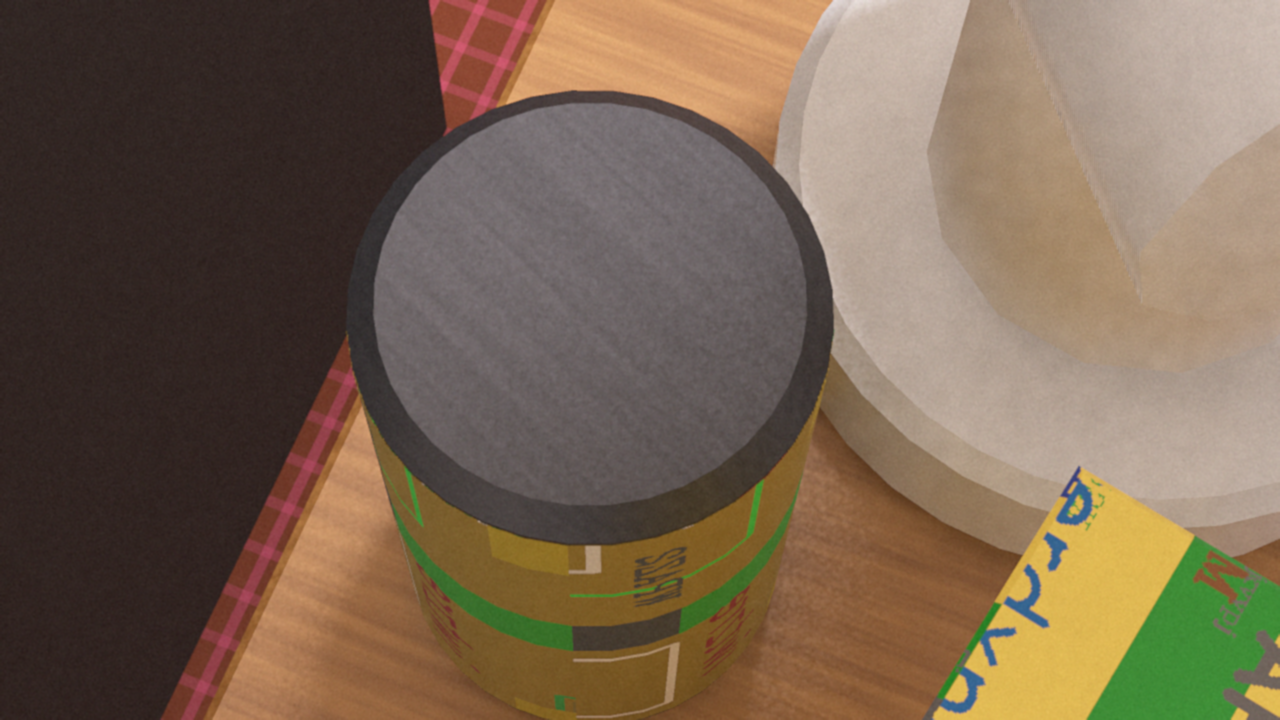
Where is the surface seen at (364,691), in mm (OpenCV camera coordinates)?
(-49, 59, 431)

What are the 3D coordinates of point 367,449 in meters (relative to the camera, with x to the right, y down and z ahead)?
(-0.050, 0.016, 0.447)

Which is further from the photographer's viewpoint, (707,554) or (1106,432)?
(1106,432)

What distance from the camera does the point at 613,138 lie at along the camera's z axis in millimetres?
335

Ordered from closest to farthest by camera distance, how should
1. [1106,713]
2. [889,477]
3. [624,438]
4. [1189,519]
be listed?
[1106,713], [624,438], [1189,519], [889,477]

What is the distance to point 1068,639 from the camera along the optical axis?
0.24m

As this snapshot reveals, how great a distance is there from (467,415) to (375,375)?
14 millimetres

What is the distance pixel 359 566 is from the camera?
0.44 m

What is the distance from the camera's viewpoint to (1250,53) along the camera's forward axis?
27.2 centimetres

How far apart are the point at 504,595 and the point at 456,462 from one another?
4.0cm

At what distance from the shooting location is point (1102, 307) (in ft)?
1.30

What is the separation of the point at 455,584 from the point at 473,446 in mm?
51

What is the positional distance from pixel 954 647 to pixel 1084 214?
98 mm

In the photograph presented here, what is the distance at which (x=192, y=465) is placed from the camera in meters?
1.12

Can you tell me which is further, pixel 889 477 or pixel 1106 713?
pixel 889 477

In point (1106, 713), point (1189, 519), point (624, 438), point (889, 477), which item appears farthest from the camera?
point (889, 477)

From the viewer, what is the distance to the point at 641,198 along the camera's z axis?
0.33 meters

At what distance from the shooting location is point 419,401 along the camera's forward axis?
12.64 inches

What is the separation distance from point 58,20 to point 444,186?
490 millimetres

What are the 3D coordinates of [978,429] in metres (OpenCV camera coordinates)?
(0.057, 0.012, 0.413)

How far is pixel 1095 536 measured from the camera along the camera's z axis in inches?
9.68

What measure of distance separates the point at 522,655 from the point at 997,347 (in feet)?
0.33

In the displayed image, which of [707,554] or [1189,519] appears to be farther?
[1189,519]
